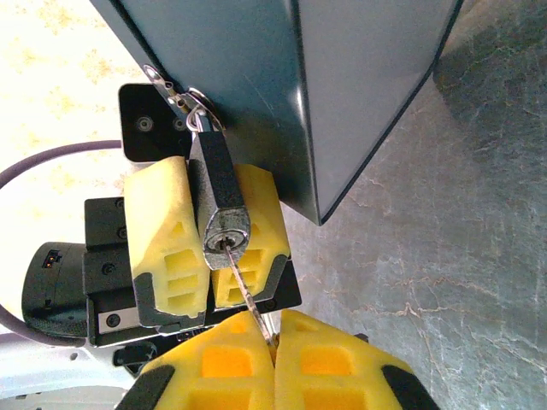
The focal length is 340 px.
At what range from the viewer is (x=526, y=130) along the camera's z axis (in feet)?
0.455

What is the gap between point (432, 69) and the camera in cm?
19.2

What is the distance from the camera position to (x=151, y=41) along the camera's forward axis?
0.353 feet

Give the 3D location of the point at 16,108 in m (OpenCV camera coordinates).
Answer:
(-0.460, -0.167, 0.585)

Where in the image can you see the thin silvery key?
[244,286]

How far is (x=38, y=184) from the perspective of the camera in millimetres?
622

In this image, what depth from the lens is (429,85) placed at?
20.4 cm

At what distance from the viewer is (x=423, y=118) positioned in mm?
207

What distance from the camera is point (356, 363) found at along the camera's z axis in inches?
2.56

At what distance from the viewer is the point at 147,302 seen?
120mm

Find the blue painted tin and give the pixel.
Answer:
(359, 95)

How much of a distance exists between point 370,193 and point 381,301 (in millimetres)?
84

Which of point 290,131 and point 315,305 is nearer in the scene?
point 290,131

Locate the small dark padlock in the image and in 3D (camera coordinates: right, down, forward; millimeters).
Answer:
(218, 192), at (-15, -3, 88)

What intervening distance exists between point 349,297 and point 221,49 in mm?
256

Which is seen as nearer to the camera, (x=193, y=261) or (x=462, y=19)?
(x=193, y=261)

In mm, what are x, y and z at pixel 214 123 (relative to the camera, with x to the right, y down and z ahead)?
(-22, -28, 117)

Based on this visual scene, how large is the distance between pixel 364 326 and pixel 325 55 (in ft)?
0.774

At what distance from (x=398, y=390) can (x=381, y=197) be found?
20.7cm

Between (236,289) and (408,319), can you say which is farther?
(408,319)
